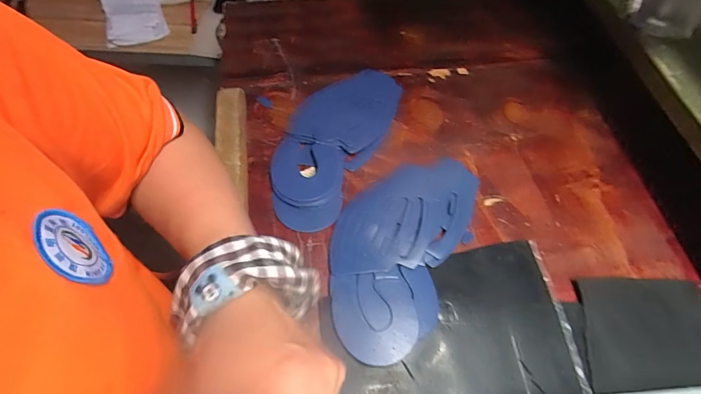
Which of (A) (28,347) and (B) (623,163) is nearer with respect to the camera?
(A) (28,347)

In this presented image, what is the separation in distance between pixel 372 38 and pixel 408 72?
0.265 ft

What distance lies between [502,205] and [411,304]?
0.17 m

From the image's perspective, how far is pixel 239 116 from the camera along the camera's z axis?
0.45 meters

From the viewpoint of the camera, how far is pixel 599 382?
1.150ft

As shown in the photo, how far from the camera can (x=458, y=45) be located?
0.58 metres

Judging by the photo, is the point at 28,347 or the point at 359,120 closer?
the point at 28,347

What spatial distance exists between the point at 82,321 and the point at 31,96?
12.4 cm

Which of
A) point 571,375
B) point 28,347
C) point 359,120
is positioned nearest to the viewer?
point 28,347

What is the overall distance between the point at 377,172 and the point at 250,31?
1.014 feet

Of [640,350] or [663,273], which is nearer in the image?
[640,350]

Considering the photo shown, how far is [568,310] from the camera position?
1.262ft

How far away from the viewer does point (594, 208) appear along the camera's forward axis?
1.485 feet

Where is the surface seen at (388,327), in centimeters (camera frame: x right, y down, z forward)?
(3.6, 12.4, 35.5)

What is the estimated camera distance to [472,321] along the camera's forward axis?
0.37 meters

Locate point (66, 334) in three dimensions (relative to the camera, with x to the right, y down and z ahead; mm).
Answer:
(-126, 61, 166)

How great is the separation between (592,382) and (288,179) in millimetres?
363

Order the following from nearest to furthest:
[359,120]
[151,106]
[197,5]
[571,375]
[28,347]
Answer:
[28,347], [151,106], [571,375], [359,120], [197,5]

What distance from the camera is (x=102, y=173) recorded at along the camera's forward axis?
0.26 m

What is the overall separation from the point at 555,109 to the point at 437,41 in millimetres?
204

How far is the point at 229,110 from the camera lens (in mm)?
455

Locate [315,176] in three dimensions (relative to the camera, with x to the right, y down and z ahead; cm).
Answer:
(-4.1, -2.4, 44.2)

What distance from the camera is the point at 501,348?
0.36 meters
